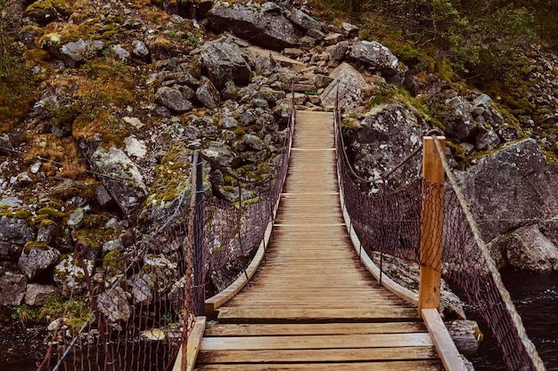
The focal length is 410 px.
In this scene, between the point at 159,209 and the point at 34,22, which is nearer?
the point at 159,209

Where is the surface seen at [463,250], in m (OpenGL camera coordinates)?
(1.30, -0.46, -2.92)

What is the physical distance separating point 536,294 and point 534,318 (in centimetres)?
129

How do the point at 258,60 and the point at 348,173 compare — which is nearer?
the point at 348,173

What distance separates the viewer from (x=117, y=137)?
998 centimetres

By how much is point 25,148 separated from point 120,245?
3.79 m

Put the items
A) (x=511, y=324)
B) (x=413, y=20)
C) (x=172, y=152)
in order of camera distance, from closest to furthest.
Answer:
(x=511, y=324) < (x=172, y=152) < (x=413, y=20)

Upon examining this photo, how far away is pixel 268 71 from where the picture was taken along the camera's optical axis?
13914 mm

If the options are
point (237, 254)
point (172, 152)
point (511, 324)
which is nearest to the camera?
point (511, 324)

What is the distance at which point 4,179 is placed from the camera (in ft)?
30.2

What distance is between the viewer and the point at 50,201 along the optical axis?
29.1ft

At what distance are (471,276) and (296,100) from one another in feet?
36.4

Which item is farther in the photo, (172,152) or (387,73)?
(387,73)

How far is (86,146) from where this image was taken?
986 cm

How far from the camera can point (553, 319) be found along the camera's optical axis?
8062mm

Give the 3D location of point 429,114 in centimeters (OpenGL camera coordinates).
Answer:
(436, 207, -1199)

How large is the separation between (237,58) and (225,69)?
2.38 ft

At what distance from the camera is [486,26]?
1583 centimetres

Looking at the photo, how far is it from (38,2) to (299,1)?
9.78 meters

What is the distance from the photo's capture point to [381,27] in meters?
16.0

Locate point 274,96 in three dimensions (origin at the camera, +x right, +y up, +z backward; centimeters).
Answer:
(-15, 272, -1260)

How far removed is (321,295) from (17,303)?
666cm

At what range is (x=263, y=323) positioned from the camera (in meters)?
3.37
